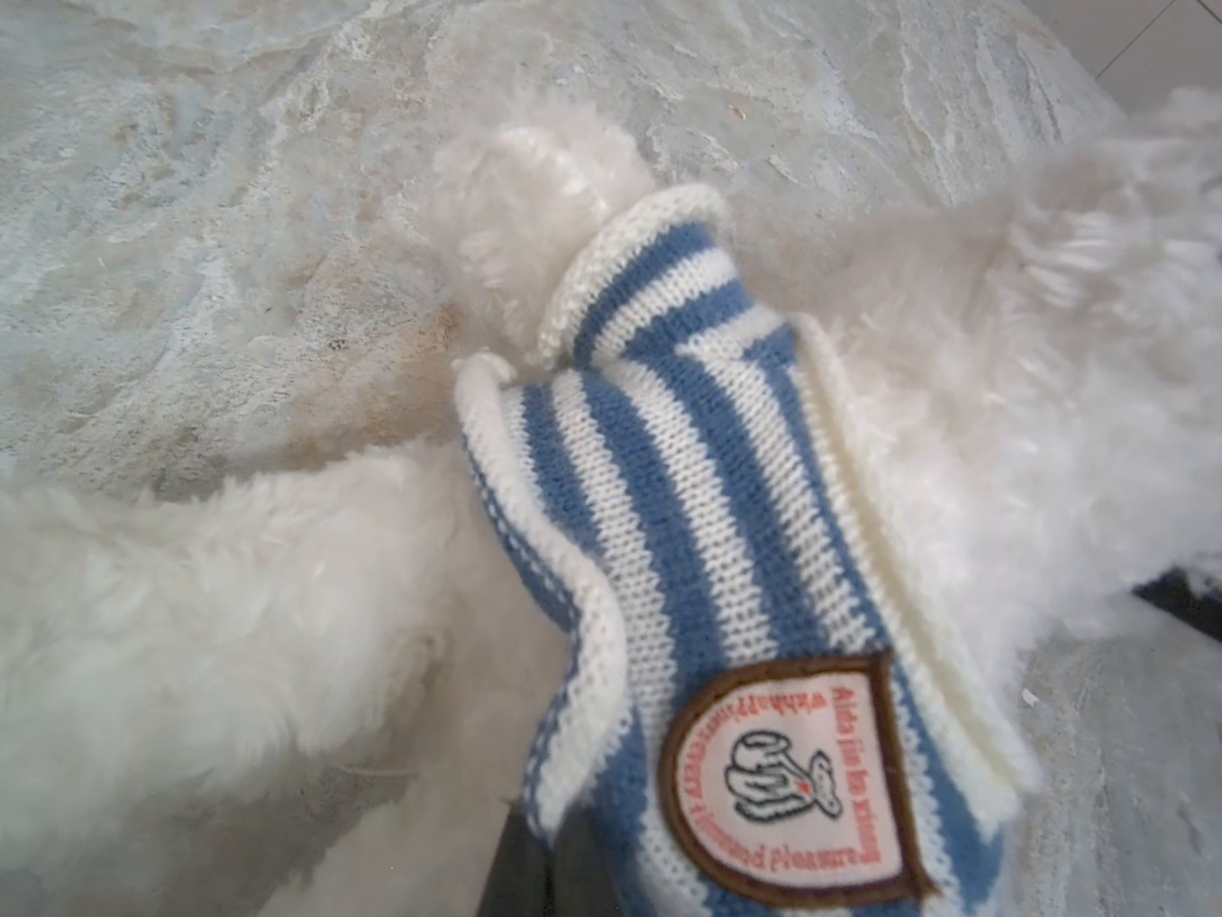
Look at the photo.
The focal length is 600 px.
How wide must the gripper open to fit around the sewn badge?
1.3 inches
